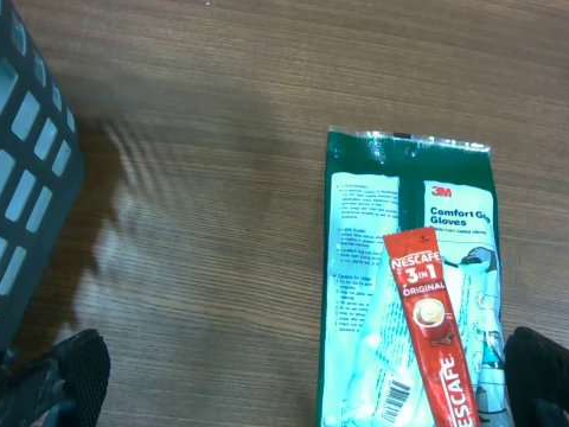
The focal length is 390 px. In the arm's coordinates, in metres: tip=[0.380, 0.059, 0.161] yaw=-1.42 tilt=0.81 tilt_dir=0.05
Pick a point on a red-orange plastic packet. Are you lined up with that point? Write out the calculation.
Red-orange plastic packet: pixel (411, 244)
Spot straight below the gripper: (281, 353)
Gap right in the image ~ 0.077 m
Gap up in the image ~ 0.063 m
Image right, in the arm's axes = (cos(yaw), sin(yaw)) = (cos(-1.42), sin(-1.42)) = (0.150, -0.989)
Image up, in the arm's axes = (-sin(yaw), cos(yaw)) = (0.989, 0.150)
Move = gap right * image right + gap up * image up = 0.077 * (0.150, -0.989) + 0.063 * (0.989, 0.150) = (0.074, -0.067) m
Target = tip + move = (0.380, 0.059) + (0.074, -0.067) = (0.454, -0.008) m
Length of the move = sqrt(0.074**2 + (-0.067)**2) = 0.100 m
Lined up (within 0.02 m)? 0.100 >= 0.02, so no
